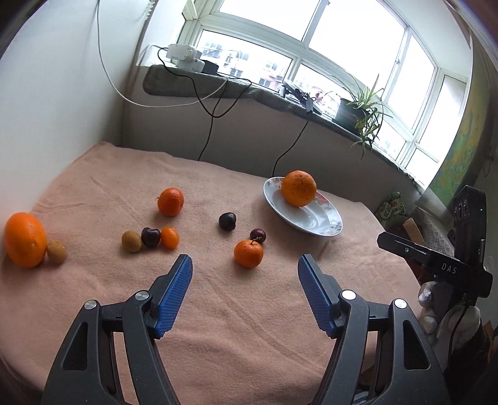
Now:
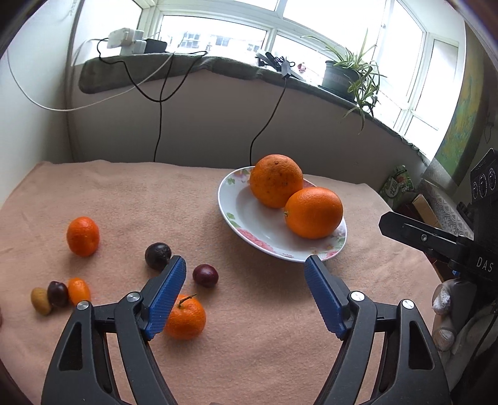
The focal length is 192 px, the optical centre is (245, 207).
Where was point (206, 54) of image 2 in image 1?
[251, 84]
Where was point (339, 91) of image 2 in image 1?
[348, 125]
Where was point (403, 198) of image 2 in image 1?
[395, 221]
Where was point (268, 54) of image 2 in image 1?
[296, 88]
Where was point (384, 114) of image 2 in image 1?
[390, 145]
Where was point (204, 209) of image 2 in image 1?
[251, 200]
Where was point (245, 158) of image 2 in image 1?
[269, 172]
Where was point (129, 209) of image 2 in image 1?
[199, 191]
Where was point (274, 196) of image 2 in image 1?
[297, 197]
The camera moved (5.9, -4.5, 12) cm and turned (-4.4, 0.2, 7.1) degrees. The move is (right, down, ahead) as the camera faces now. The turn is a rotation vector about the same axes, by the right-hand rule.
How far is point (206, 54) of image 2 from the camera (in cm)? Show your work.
Same point in image 1: (251, 84)
Lens distortion: too large to triangulate
Depth ≈ 32.3 cm
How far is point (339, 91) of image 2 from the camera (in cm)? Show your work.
Same point in image 1: (348, 125)
Lens distortion: too large to triangulate
Depth ≈ 45.9 cm
